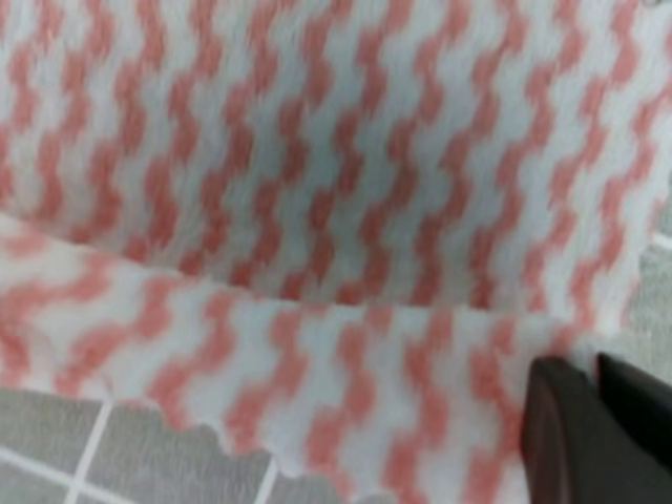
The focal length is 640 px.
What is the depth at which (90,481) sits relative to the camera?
0.172m

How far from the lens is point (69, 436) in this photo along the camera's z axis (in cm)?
17.2

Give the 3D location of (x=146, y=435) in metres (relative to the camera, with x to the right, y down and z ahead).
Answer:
(-0.047, 0.044, 0.171)

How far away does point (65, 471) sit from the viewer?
17.2cm

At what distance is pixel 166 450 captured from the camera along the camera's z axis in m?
0.171

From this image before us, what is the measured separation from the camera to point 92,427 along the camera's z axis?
17.2 centimetres

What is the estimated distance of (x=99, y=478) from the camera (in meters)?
0.171

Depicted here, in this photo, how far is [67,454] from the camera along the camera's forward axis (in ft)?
0.564

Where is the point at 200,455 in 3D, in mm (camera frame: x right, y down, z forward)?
(-33, 49, 170)

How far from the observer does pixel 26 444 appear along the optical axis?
173mm

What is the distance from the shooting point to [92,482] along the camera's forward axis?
6.75 inches

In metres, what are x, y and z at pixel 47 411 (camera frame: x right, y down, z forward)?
(-0.074, 0.038, 0.172)
